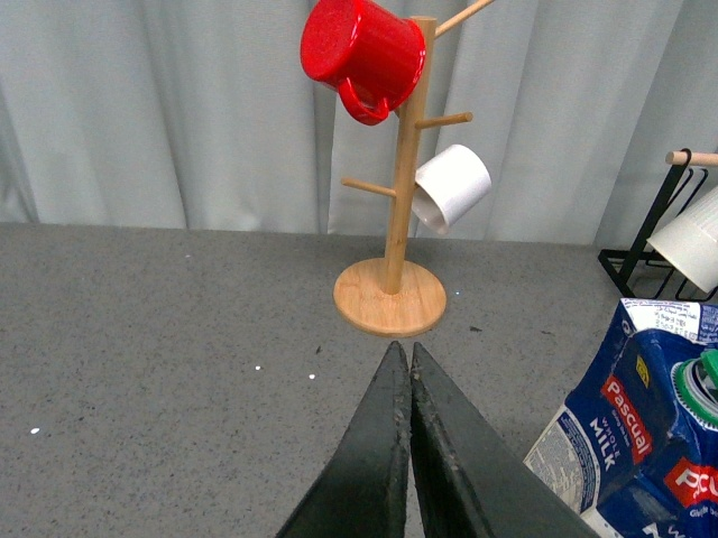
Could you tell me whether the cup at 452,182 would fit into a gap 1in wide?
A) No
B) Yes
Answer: A)
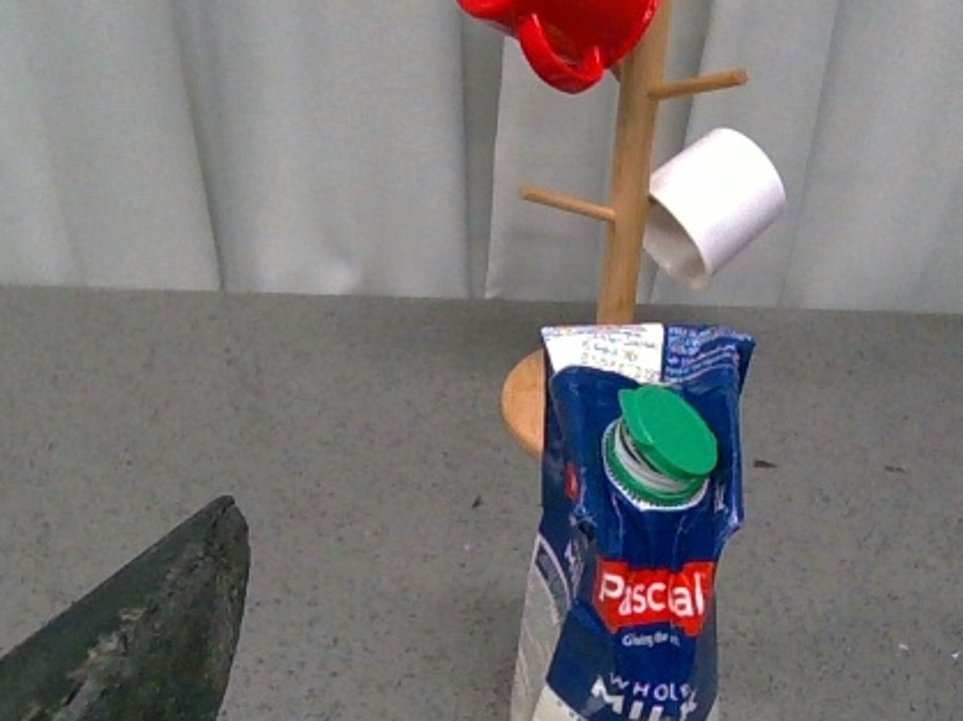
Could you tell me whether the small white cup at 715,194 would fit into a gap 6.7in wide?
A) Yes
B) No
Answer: A)
